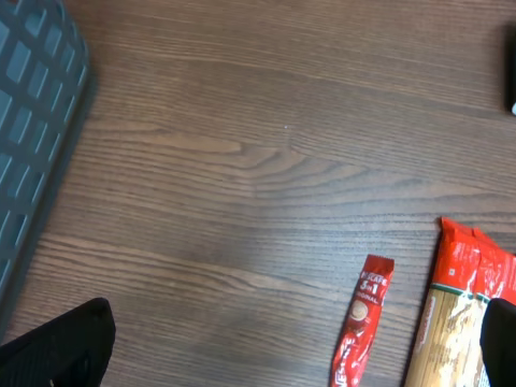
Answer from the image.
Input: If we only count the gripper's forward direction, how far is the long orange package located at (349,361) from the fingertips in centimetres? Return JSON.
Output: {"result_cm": 13.9}
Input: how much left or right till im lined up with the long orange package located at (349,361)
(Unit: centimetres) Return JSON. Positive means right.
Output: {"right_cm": 5.0}
